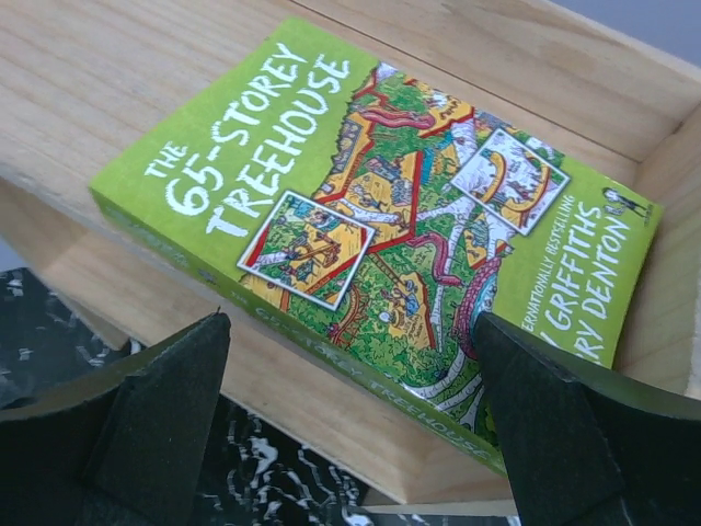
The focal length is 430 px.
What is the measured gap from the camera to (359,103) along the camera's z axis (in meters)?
0.18

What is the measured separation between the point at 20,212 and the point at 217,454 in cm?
34.5

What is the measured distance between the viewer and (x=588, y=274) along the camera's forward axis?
164mm

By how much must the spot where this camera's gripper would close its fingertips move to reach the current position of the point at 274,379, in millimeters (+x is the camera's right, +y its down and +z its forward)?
(-66, 76, 214)

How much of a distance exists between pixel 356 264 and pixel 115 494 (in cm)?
9.5

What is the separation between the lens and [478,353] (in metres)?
0.14

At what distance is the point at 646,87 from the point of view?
0.21 metres

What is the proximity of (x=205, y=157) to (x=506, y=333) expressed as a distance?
0.12 m

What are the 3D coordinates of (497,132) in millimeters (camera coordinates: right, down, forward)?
(63, -60, 188)

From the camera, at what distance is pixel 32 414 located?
0.06 meters

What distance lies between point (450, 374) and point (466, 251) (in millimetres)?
47

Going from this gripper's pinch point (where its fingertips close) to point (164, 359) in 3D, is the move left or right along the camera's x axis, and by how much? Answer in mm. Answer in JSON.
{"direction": "left", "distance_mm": 44}

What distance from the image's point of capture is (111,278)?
0.38 meters

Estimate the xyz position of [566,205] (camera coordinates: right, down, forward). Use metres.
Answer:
(0.088, -0.026, 0.176)

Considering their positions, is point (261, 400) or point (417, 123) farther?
point (261, 400)

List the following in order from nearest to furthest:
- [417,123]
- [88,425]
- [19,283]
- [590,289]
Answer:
[88,425], [590,289], [417,123], [19,283]

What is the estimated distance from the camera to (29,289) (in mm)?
583

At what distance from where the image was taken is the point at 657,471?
60 millimetres

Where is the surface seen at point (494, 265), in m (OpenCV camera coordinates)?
(0.052, -0.001, 0.159)

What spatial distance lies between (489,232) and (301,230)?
0.07 meters

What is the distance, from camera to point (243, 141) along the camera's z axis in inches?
6.49

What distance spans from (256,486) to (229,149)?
46.9cm

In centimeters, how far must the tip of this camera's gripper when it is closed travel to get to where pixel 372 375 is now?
2.0

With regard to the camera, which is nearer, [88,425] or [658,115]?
[88,425]

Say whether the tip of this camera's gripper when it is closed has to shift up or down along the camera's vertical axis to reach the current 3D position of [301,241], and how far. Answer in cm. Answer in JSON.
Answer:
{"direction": "up", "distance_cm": 2.8}

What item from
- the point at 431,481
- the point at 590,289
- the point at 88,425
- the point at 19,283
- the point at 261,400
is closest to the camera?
the point at 88,425

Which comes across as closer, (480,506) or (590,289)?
(590,289)
